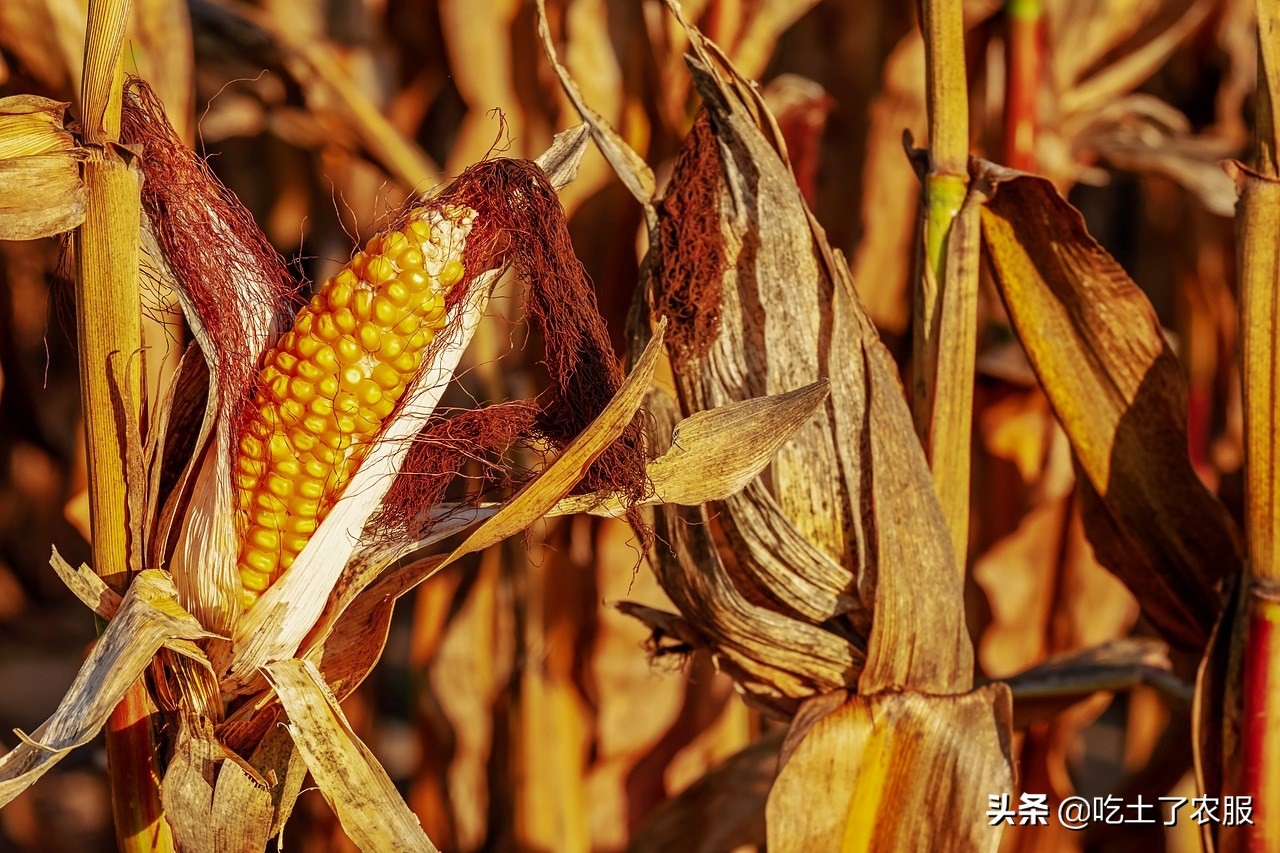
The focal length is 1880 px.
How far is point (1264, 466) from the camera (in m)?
0.785
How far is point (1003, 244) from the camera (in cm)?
81.7
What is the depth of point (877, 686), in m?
0.780
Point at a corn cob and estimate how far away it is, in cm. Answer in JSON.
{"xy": [341, 386], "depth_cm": 63.1}
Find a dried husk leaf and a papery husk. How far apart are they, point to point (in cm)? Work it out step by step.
Dried husk leaf: at (370, 478), depth ≈ 66.2 cm
Papery husk: at (222, 331), depth ≈ 64.9 cm
Offset in the image plane ≈ 7.1 cm
Depth offset = 66.2 - 64.9 = 1.3 cm
Distance = sqrt(offset in the image plane^2 + depth offset^2) = sqrt(7.1^2 + 1.3^2) = 7.2 cm
